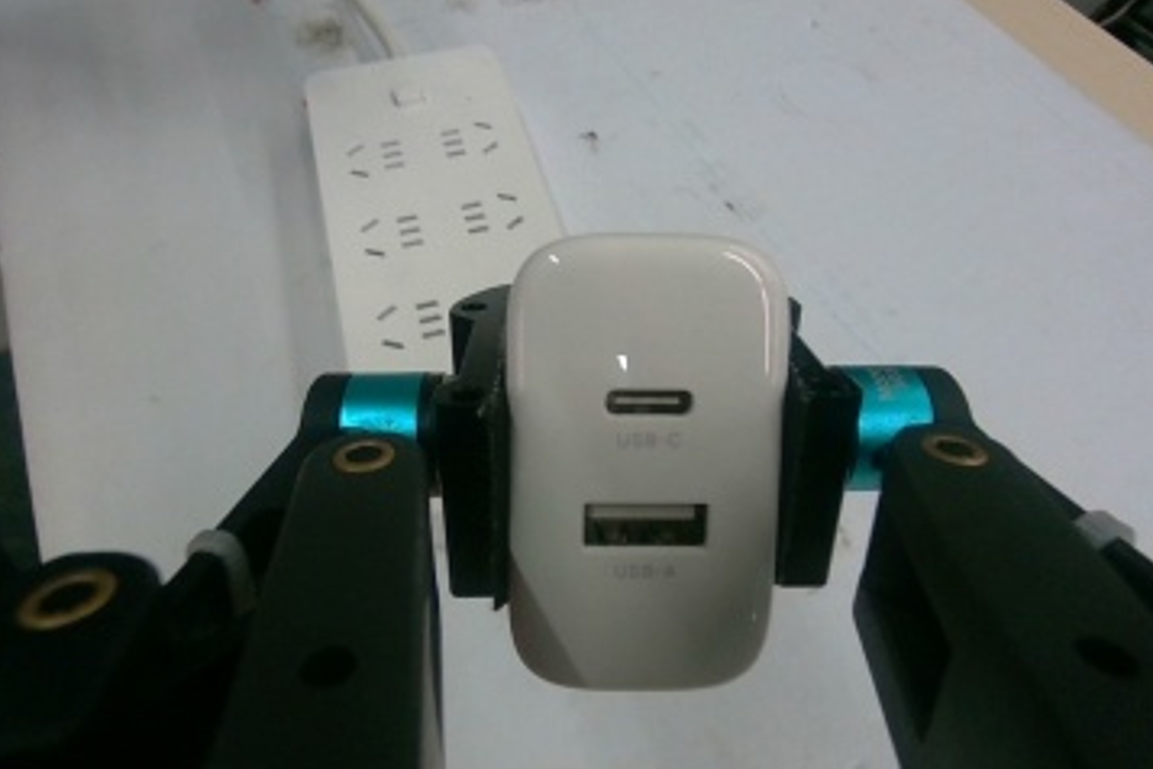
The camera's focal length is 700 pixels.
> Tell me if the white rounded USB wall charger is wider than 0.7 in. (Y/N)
Y
